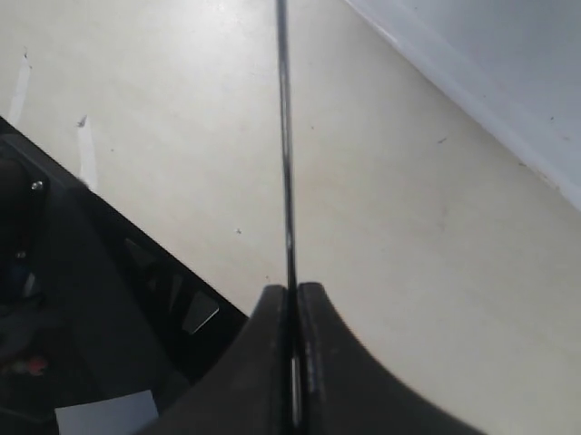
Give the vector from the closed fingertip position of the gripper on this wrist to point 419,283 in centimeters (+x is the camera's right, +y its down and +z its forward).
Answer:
(6.9, 1.2, 12.3)

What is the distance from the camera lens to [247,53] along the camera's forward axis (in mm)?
296

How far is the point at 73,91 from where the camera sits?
39.2 cm

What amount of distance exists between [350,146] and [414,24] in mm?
72

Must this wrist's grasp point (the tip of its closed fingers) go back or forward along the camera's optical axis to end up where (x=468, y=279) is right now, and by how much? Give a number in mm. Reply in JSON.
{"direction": "forward", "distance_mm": 110}

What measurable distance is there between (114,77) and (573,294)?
1.128 feet

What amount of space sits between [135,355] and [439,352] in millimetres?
315

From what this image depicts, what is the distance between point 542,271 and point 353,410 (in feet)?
0.607

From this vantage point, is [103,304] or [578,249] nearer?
[578,249]

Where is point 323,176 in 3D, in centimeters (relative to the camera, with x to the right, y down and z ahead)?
(2.1, -1.4, 27.0)

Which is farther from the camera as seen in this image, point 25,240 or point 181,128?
point 25,240

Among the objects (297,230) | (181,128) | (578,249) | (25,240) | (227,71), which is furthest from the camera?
(25,240)

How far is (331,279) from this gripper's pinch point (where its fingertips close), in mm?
153

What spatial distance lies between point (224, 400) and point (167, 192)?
0.936 ft

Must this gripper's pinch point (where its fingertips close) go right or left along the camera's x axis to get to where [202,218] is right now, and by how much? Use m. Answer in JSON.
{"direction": "left", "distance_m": 0.064}

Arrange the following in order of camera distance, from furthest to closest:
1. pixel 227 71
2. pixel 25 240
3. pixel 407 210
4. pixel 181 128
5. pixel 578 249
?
pixel 25 240 → pixel 181 128 → pixel 227 71 → pixel 407 210 → pixel 578 249

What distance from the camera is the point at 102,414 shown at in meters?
0.309

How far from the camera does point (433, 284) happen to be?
0.784 ft

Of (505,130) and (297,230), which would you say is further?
(297,230)

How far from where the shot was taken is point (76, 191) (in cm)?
38.1

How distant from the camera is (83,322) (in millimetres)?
430

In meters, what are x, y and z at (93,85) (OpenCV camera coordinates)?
(-0.163, -0.095, 0.378)

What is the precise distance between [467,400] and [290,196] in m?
0.149

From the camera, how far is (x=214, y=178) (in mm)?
315

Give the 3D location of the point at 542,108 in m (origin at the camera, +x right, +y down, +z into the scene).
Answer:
(0.117, -0.042, 0.209)

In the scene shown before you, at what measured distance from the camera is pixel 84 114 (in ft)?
1.265

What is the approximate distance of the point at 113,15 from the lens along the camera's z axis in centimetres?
36.2
